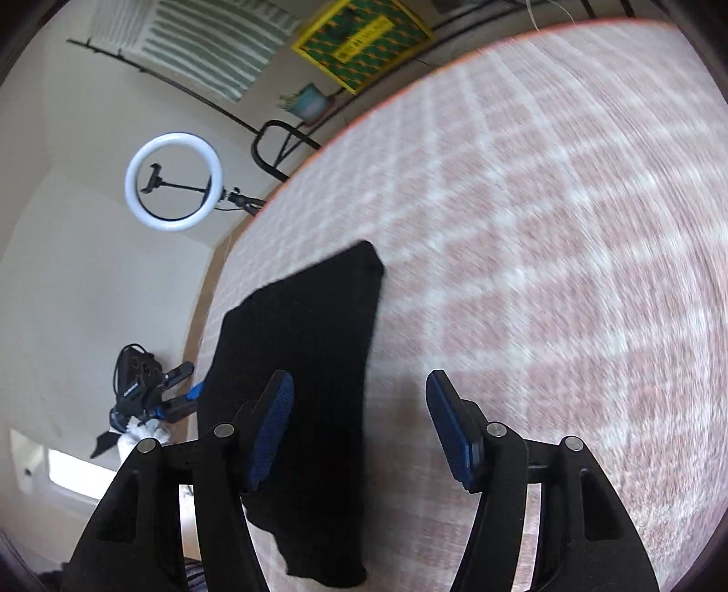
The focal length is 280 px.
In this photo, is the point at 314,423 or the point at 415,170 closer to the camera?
the point at 314,423

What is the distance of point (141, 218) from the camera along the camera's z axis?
493 mm

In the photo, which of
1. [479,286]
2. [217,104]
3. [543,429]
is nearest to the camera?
[543,429]

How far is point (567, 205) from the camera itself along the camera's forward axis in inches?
4.27

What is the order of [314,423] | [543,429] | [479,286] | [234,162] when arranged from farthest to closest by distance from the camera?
[234,162] → [314,423] → [479,286] → [543,429]

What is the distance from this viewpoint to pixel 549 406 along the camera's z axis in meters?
0.091

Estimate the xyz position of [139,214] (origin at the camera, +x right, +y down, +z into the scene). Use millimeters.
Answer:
(-517, -213, 483)

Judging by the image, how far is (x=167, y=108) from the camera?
3.348 feet

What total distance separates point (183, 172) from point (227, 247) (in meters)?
0.749

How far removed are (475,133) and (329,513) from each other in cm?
28.8

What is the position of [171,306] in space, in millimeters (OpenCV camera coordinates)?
(-1699, 15, 2140)

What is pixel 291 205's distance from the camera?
407 mm

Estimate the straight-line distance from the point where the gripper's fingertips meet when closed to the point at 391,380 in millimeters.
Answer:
36

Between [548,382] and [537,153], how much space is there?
0.137 m

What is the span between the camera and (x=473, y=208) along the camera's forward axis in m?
0.156

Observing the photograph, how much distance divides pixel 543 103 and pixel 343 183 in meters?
0.228

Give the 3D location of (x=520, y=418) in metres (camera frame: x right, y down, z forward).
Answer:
(0.070, 0.049, 0.099)

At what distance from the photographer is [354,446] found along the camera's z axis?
6.11 inches

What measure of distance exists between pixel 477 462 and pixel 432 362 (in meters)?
0.081

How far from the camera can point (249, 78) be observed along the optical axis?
2.240 feet

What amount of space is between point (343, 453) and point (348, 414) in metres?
0.026

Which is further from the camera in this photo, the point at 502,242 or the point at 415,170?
the point at 415,170

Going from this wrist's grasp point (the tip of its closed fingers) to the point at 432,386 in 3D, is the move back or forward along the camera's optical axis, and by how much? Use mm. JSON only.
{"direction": "back", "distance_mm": 29}

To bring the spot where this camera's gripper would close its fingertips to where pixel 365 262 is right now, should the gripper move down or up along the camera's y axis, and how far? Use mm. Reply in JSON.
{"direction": "up", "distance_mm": 67}

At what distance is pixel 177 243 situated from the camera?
2189 millimetres

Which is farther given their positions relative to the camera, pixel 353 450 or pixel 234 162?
pixel 234 162

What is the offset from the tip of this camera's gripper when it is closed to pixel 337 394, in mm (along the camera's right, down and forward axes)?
(-15, 23, 48)
